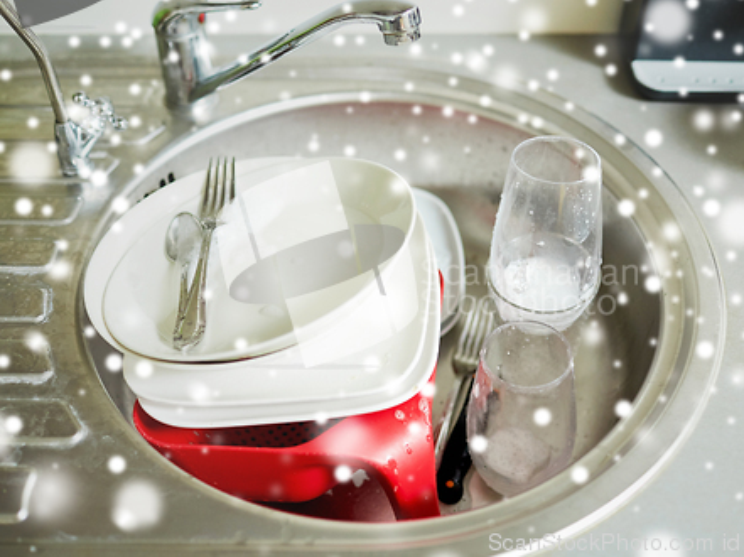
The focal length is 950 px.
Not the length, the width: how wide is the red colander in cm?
18.1
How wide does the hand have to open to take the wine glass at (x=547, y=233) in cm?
7.6
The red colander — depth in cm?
57.3
